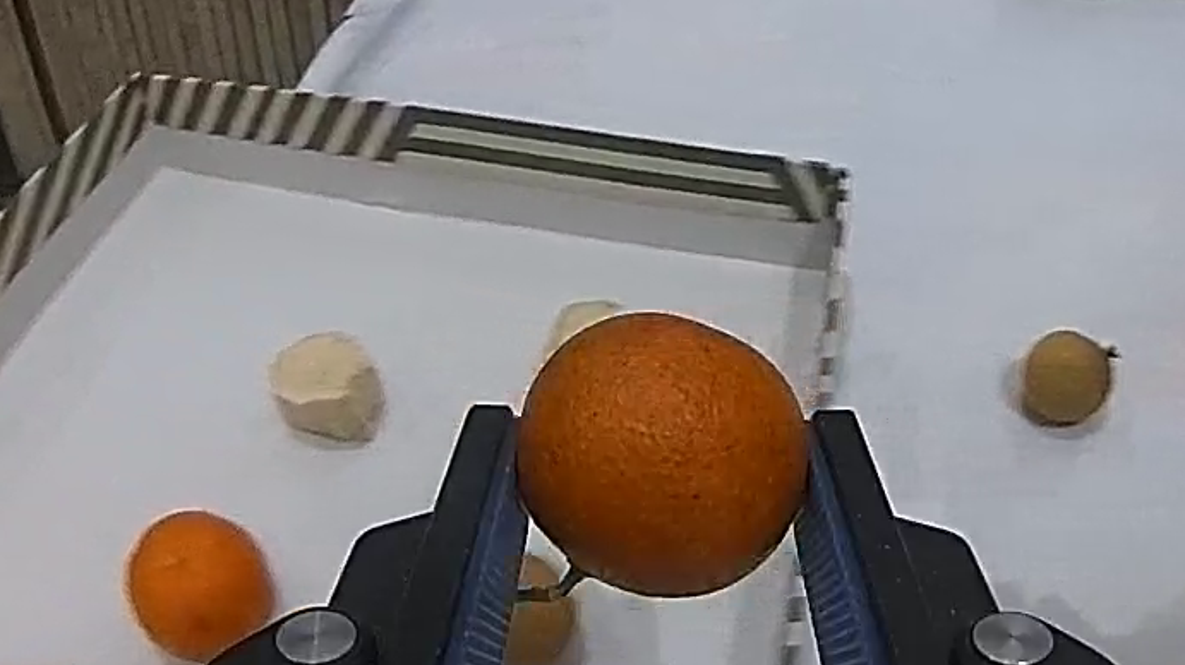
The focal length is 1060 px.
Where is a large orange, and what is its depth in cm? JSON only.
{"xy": [666, 451], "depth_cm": 10.0}
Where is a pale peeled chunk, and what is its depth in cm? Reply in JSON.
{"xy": [328, 388], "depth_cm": 23.8}
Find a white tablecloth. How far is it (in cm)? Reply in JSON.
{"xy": [671, 36], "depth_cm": 40.1}
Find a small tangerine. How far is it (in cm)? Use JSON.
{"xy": [199, 585], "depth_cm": 18.6}
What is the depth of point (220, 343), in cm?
26.9
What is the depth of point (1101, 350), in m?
0.250
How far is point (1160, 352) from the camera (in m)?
0.277
